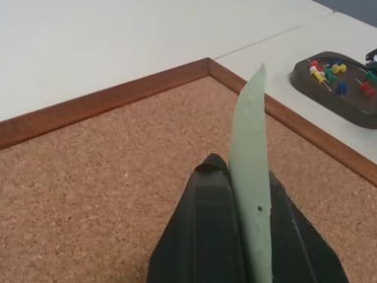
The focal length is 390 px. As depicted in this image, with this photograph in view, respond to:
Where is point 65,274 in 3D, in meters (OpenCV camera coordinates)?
(-0.046, 0.050, 0.144)

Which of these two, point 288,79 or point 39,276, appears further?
point 288,79

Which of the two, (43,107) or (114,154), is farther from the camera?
(43,107)

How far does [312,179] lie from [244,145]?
0.497 ft

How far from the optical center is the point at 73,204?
0.559 ft

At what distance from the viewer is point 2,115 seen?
0.218m

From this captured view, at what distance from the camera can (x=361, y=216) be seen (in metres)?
0.202

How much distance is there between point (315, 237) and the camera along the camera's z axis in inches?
2.61

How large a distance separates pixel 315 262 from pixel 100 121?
0.581 ft

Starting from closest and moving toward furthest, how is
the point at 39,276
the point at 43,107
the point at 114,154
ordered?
1. the point at 39,276
2. the point at 114,154
3. the point at 43,107

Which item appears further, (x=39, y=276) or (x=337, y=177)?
(x=337, y=177)

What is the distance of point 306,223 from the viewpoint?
6.8 cm

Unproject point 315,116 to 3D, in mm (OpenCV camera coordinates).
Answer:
(99, -19, 298)

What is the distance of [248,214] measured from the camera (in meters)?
0.070

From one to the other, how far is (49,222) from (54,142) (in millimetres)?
53

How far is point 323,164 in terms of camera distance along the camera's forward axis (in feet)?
0.762

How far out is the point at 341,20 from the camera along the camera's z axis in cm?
52.2

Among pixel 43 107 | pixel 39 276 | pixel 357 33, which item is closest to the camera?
pixel 39 276

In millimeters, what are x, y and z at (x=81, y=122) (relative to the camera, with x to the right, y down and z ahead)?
(-61, -10, 217)

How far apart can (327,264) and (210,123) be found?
0.181 m

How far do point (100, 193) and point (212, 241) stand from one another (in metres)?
0.123

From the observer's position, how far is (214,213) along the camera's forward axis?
69 millimetres
